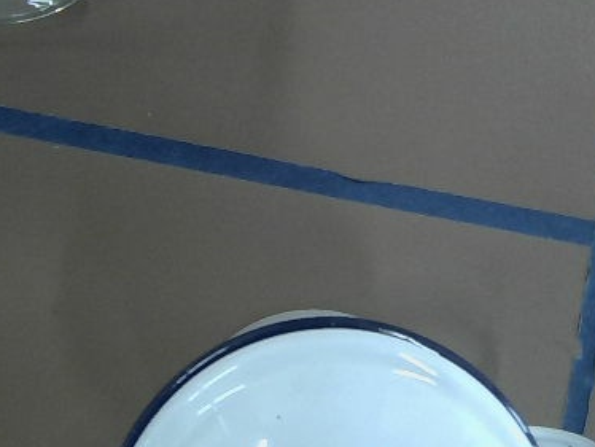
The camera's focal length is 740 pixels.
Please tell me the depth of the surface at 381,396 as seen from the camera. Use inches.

6.7

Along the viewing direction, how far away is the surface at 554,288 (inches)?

10.9

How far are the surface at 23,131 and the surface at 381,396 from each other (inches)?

7.0

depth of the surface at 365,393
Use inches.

6.7

